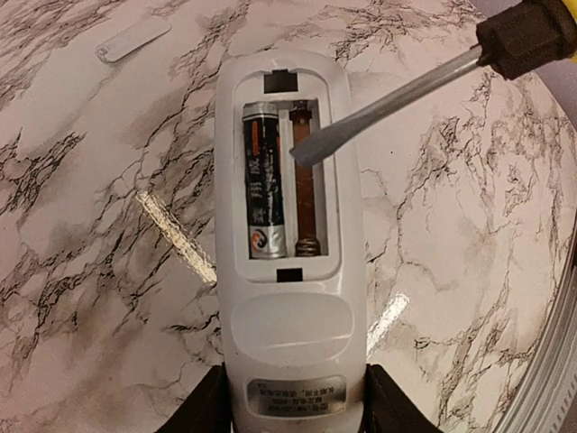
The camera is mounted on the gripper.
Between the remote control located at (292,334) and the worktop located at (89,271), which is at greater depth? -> Probably the worktop.
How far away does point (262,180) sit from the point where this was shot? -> Estimated at 8.2 cm.
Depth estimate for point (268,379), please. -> It's about 7.6 cm away.
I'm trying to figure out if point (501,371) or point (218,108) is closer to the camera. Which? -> point (218,108)
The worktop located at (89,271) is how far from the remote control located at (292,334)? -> I get 13.3 cm.
